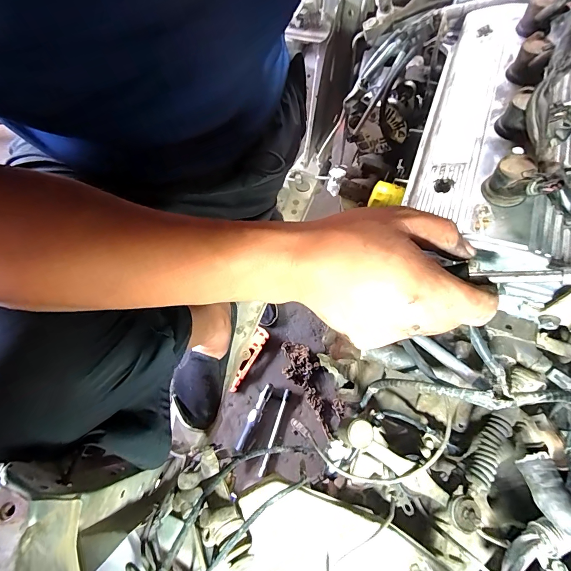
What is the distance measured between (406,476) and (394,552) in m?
0.074

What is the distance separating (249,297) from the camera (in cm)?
24.8

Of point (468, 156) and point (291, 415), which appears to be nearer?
point (468, 156)

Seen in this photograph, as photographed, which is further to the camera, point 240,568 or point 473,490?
point 473,490

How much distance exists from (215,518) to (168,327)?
20.5 cm

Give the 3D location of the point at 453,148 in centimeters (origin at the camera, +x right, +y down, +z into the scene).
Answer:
(18.3, -14.9, 37.5)

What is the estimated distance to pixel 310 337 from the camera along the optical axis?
1.290m

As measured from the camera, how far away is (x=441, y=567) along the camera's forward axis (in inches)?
14.23

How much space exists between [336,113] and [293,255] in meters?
0.734

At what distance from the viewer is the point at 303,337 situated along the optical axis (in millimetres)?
1293

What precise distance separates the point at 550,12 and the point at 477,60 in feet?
0.253

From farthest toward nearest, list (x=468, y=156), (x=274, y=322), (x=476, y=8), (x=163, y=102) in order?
(x=274, y=322) > (x=476, y=8) > (x=468, y=156) > (x=163, y=102)

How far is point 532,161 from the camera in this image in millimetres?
307

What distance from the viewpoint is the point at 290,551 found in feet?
1.221

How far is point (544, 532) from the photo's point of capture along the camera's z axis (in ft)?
0.919

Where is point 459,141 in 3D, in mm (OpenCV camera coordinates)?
(190, -157, 377)

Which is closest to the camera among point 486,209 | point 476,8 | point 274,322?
point 486,209

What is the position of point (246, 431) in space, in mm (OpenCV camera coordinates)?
(-125, 474, 1120)

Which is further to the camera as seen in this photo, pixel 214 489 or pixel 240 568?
pixel 214 489

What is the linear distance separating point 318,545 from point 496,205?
0.396m

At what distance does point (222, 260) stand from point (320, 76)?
25.73 inches

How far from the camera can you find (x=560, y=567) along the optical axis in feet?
0.902

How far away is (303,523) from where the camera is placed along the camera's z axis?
0.382m
